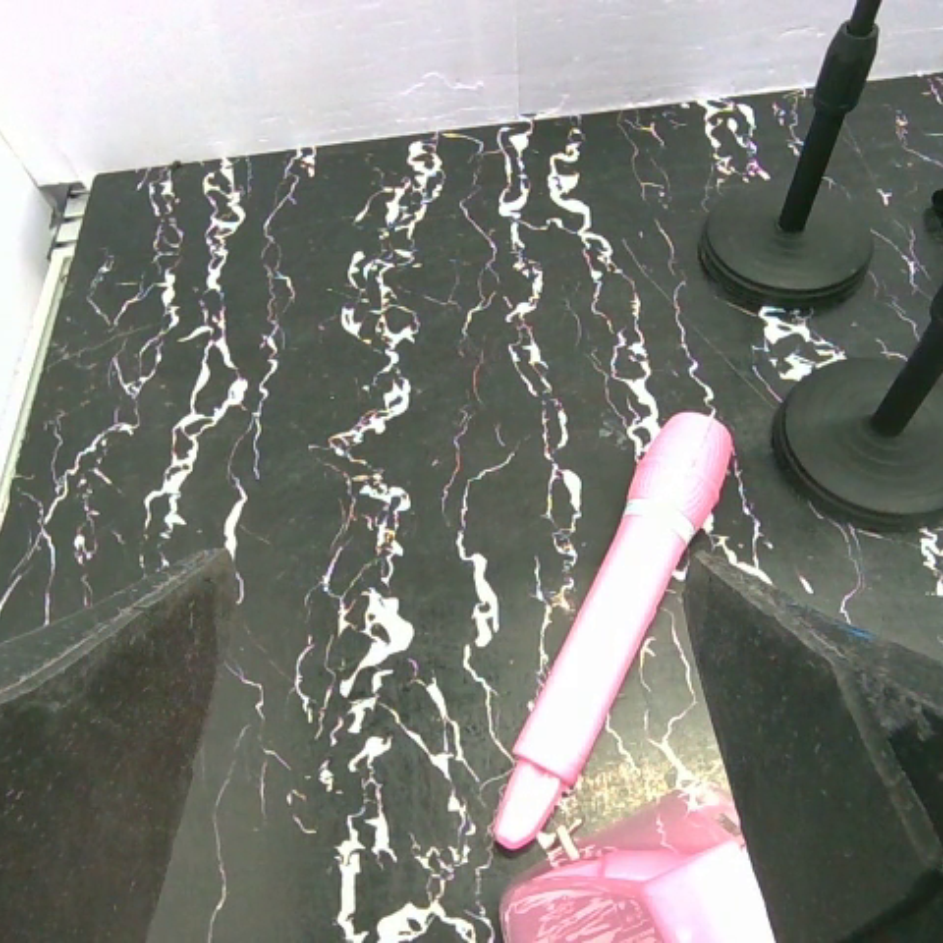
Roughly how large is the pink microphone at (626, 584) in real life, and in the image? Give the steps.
Actual span ≈ 23.2 cm
Edges: (498, 841), (709, 419)
Apparent span = √((709 - 498)² + (841 - 419)²) = 472 px
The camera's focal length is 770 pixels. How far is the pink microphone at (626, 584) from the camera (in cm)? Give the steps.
Depth = focal length × actual span / apparent span = 770 × 23.2 / 472 = 37.8 cm
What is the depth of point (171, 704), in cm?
11.8
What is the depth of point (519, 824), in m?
0.33
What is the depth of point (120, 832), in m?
0.10
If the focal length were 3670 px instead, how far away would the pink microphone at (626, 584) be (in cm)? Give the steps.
Depth = focal length × actual span / apparent span = 3670 × 23.2 / 472 = 180.4 cm
